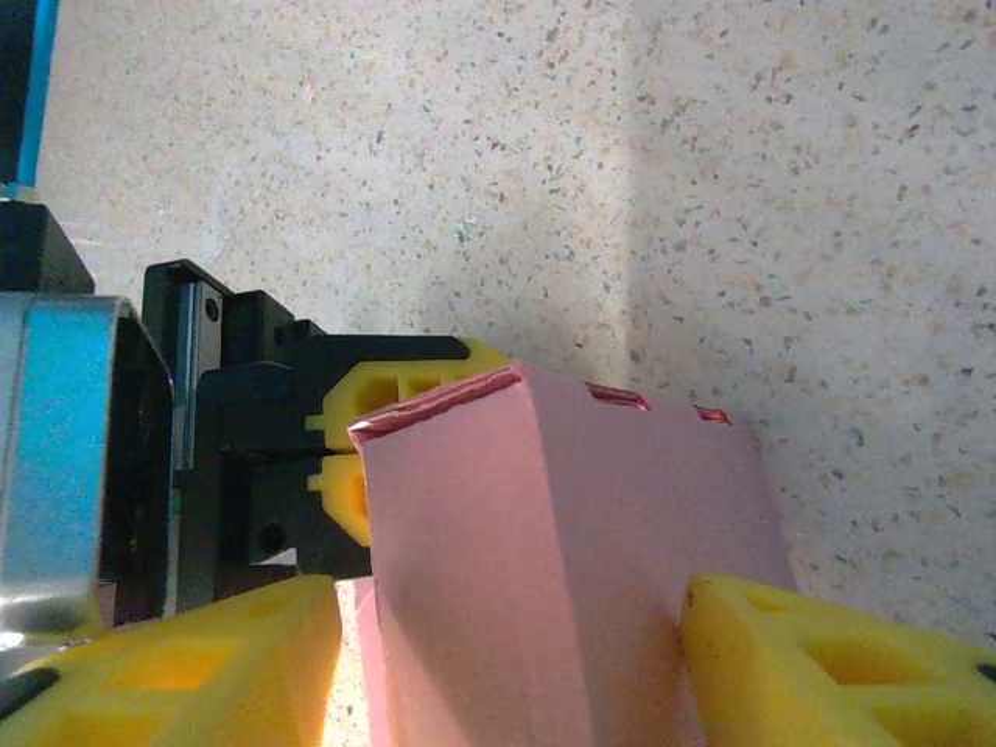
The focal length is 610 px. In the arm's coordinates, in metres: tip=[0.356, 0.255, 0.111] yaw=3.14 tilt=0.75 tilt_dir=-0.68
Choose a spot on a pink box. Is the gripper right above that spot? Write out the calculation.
Pink box: pixel (548, 506)
Going straight down, the gripper lands at: (509, 606)
Error right in the image: about 0.010 m
Error up in the image: about 0.018 m
Image right, in the arm's axes = (cos(yaw), sin(yaw)) = (cos(3.14), sin(3.14)) = (-1.000, 0.002)
Image up, in the arm's axes = (-sin(yaw), cos(yaw)) = (-0.002, -1.000)
Move = error right * image right + error up * image up = 0.010 * (-1.000, 0.002) + 0.018 * (-0.002, -1.000) = (-0.010, -0.018) m
Target = tip + move = (0.356, 0.255) + (-0.010, -0.018) = (0.346, 0.237) m
Length of the move = sqrt((-0.010)^2 + (-0.018)^2) = 0.021 m
Lined up (within 0.02 m)? 0.021 >= 0.02, so no
